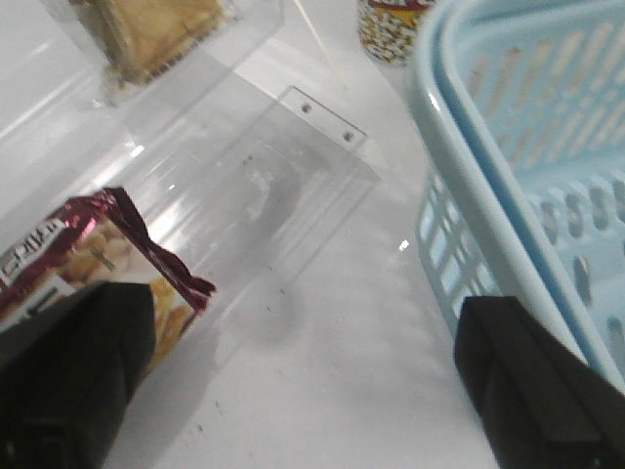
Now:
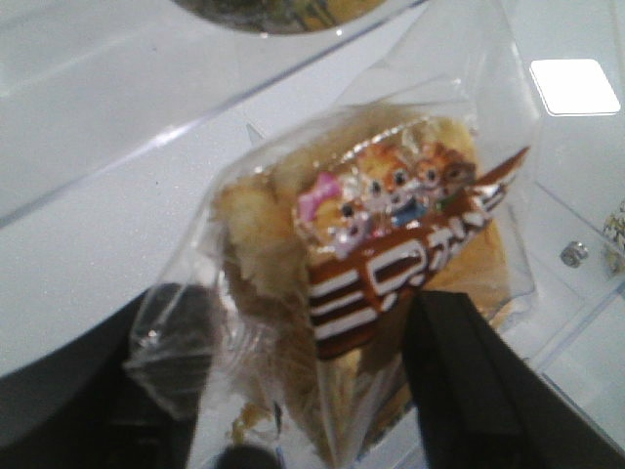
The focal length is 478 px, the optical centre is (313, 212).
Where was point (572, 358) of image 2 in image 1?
[336, 99]
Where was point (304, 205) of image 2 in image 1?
out of view
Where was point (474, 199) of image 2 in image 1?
out of view
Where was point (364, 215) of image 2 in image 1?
out of view
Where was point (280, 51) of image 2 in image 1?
out of view
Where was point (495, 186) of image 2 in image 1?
out of view
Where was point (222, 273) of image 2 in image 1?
out of view
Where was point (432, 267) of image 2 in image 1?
out of view
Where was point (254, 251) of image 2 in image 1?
out of view
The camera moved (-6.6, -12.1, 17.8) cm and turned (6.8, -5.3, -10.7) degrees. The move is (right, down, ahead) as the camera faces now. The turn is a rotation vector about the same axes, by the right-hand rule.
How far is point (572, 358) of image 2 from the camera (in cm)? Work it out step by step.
In image 1: (336, 99)
Lens distortion: small
Corrected for the turn = (336, 99) rotated by (-6.8, 5.3, 10.7) degrees = (395, 167)
Shift in y = 167 - 358 = -191 px
Pixels from centre = 167 - 212 = -45 px
Depth = (focal length * move down - pixels from centre * move ahead) / shift = (478 * (-12.1) - (-45) * 17.8) / (-191) = (-5783.8 - (-801)) / (-191) = -4982.8 / (-191) = 26.1 cm
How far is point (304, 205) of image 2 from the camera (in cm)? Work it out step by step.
In image 1: out of view, so can't triangulate
Depth by eye ~ 9.4 cm
